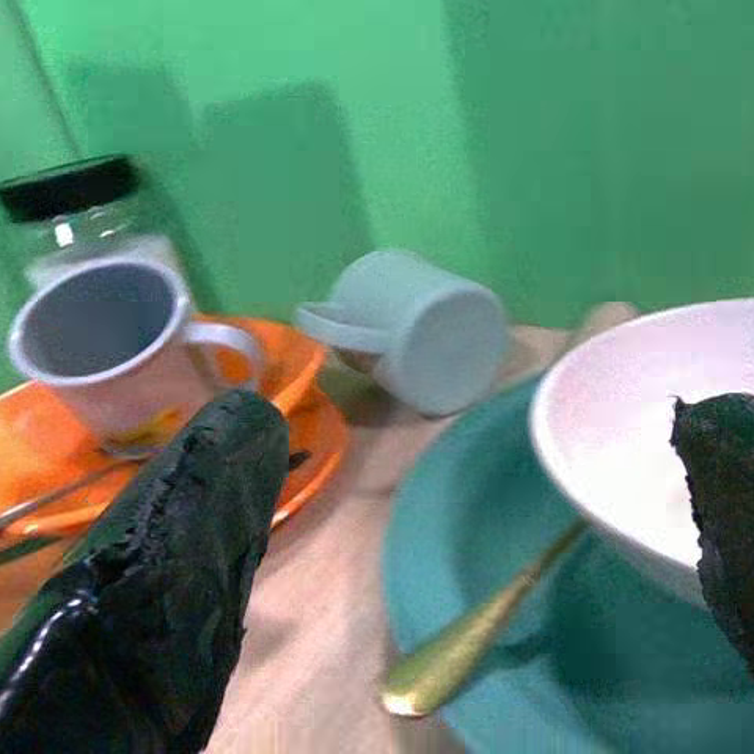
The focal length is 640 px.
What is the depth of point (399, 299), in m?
0.313
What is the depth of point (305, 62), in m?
0.391
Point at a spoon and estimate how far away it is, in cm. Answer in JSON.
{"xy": [431, 674], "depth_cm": 15.9}
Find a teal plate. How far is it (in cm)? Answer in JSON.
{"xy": [605, 666], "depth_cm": 18.6}
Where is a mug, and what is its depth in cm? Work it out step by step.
Position in the image: (71, 325)
Edge pixels: (77, 417), (188, 292)
Size in the image = √((188 - 77)² + (417 - 292)²) = 167 px
True size ≈ 7.8 cm
Distance from the camera = focal length × true size / size in the image = 640 × 7.8 / 167 = 29.9 cm
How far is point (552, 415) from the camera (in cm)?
20.1
